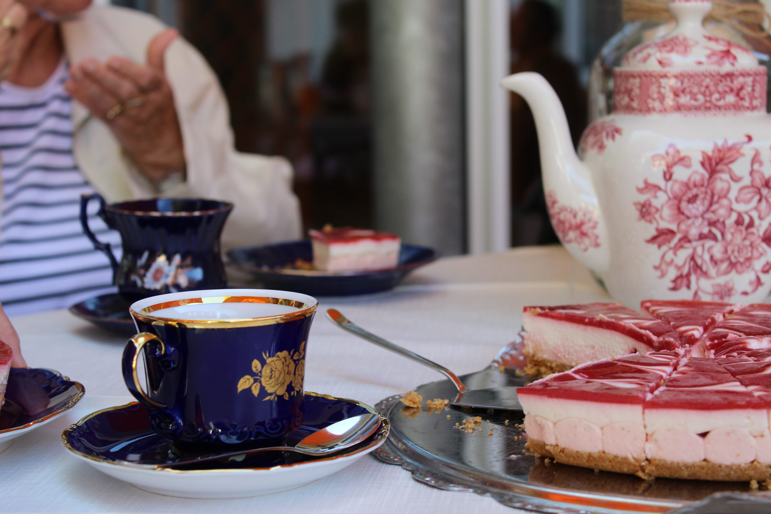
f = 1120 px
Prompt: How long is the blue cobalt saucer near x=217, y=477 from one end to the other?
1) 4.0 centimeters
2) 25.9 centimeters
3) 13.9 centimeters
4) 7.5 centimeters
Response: 3) 13.9 centimeters

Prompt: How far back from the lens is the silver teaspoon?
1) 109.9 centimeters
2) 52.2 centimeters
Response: 2) 52.2 centimeters

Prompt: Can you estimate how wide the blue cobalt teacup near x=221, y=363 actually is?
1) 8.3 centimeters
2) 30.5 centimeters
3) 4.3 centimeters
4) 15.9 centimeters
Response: 1) 8.3 centimeters

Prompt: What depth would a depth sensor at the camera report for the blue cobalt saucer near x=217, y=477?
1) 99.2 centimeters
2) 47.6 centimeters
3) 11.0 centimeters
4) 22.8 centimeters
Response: 2) 47.6 centimeters

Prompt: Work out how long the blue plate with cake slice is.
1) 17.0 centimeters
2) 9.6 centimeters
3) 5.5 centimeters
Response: 1) 17.0 centimeters

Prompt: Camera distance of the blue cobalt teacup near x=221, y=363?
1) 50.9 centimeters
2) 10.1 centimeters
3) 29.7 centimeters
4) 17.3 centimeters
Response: 1) 50.9 centimeters

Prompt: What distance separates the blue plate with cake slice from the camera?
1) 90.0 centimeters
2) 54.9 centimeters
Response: 1) 90.0 centimeters

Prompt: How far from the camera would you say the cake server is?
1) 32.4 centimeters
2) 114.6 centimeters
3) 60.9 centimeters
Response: 3) 60.9 centimeters

